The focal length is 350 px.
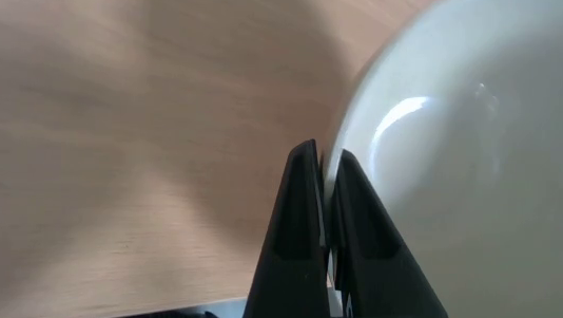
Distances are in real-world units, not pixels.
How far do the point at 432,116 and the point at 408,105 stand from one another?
0.015 metres

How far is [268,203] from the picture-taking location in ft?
0.533

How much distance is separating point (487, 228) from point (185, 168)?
140mm

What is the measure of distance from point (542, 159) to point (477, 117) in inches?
1.37

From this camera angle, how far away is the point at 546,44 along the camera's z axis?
126 millimetres

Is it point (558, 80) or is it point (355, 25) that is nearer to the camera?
point (558, 80)

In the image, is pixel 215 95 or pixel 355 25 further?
pixel 355 25

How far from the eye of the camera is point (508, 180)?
0.155 metres

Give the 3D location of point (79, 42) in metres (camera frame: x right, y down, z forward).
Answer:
(-0.065, -0.037, 0.113)

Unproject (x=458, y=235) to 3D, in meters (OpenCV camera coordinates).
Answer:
(0.084, 0.036, 0.157)

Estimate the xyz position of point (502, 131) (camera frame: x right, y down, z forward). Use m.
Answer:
(0.102, -0.013, 0.153)

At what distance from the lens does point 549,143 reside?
14.6 centimetres

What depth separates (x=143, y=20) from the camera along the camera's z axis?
127 millimetres

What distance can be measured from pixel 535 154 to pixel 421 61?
75mm

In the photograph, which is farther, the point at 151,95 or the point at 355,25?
the point at 355,25

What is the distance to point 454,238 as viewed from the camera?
0.514 ft

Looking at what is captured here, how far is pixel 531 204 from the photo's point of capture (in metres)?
0.150

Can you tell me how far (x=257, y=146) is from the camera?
155mm

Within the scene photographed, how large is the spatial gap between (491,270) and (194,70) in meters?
0.155

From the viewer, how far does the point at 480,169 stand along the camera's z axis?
158mm

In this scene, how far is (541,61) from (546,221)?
0.231ft
